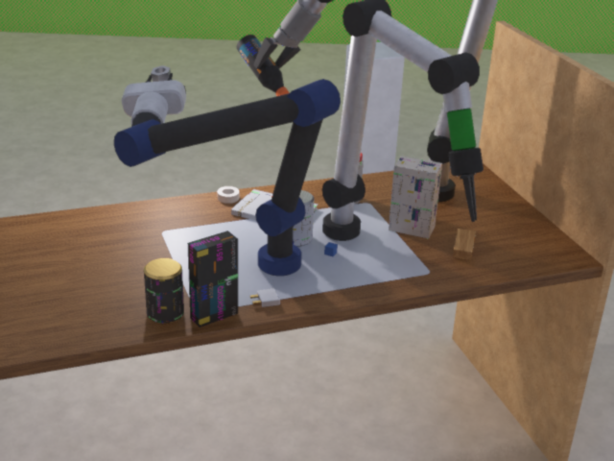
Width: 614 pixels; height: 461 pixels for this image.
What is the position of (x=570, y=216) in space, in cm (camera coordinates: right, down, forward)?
(61.7, -3.3, 207.3)

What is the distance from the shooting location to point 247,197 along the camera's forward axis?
2.18 metres

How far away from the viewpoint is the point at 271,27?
5286mm

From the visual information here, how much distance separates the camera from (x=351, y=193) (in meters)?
1.99

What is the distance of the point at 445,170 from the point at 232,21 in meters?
3.36

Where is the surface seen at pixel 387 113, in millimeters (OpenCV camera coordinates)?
(326, -474, 3601)

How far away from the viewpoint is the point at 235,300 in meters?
1.75

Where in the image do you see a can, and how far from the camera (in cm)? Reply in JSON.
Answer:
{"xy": [164, 290], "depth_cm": 168.7}

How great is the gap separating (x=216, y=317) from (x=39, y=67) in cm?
347.2

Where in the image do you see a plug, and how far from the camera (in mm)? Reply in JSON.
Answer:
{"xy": [266, 298], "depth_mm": 1795}

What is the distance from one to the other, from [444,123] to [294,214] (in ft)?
1.68

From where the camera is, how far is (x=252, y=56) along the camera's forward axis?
2.17 metres

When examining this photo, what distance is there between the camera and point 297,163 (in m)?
1.75

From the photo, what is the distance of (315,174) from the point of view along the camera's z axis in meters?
3.75

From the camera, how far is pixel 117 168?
373.8 cm

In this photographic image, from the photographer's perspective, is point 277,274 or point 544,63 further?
point 544,63

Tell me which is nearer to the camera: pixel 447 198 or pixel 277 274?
pixel 277 274

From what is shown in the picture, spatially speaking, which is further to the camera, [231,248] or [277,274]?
[277,274]

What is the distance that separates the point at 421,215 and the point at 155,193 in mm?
1751
